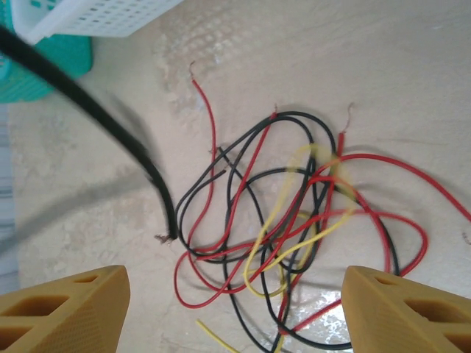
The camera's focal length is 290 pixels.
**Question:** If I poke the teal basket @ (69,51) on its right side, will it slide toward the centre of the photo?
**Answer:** no

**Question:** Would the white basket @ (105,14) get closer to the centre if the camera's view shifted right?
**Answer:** no

